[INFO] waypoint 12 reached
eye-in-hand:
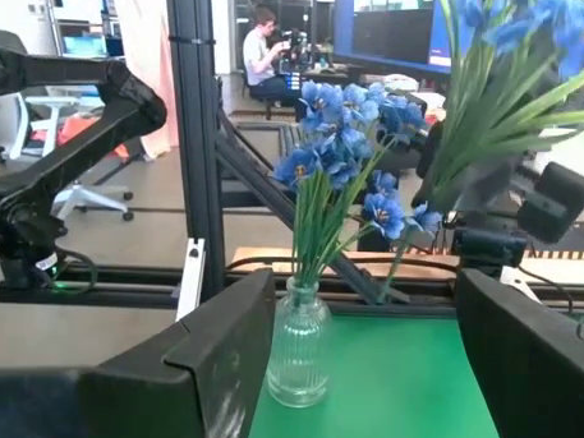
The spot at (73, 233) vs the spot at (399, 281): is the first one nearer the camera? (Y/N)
N.
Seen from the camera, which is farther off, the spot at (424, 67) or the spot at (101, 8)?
The spot at (101, 8).
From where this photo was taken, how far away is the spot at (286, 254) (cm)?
About 66.4cm.
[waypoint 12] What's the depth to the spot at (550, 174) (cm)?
About 30.1cm.
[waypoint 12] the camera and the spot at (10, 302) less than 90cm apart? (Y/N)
Y.
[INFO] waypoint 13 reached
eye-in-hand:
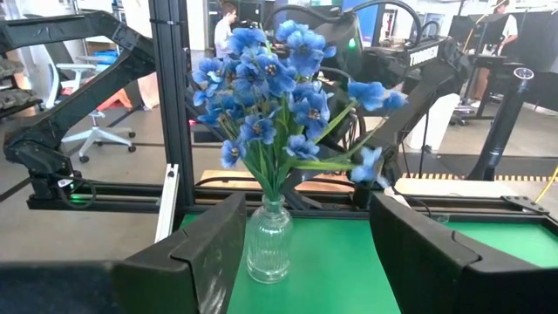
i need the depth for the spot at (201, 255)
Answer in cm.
About 6.2cm.
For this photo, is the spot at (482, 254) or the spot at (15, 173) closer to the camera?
The spot at (482, 254).
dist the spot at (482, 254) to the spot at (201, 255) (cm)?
About 6.2cm.
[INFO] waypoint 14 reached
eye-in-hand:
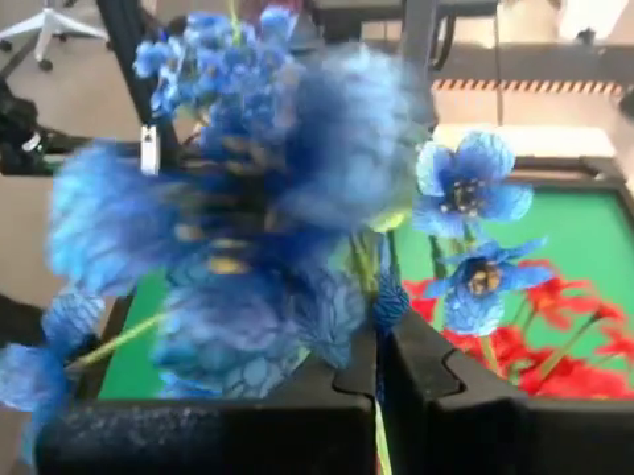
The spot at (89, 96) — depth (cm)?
About 229.9cm.
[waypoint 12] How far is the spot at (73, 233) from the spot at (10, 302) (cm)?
About 223.1cm.
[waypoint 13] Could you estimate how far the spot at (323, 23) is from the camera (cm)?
About 39.0cm.
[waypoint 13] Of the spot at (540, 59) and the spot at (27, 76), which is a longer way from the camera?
The spot at (540, 59).
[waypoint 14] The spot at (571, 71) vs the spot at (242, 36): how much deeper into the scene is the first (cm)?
About 218.0cm.
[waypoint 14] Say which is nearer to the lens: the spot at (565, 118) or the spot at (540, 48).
The spot at (565, 118).
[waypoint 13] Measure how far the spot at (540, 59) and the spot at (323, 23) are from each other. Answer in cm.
About 525.5cm.
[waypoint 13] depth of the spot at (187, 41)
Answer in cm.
About 41.7cm.
